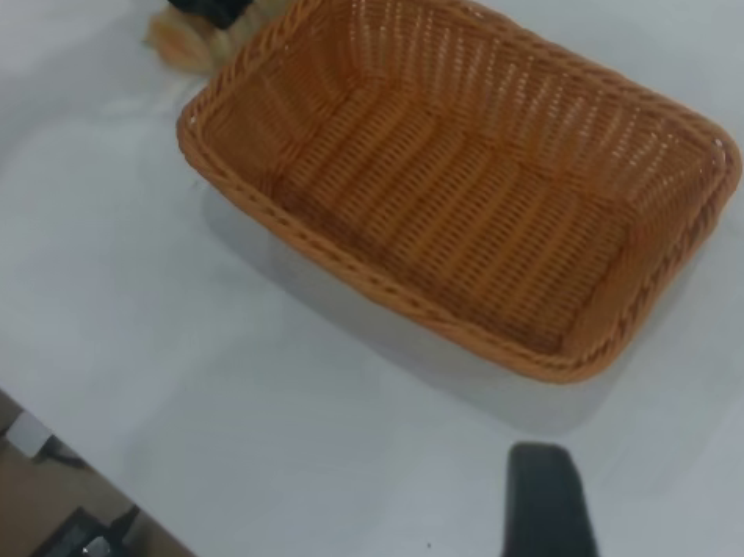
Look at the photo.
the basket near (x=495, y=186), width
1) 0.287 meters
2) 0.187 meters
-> 1) 0.287 meters
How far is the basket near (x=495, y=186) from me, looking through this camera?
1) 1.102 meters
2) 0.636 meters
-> 2) 0.636 meters
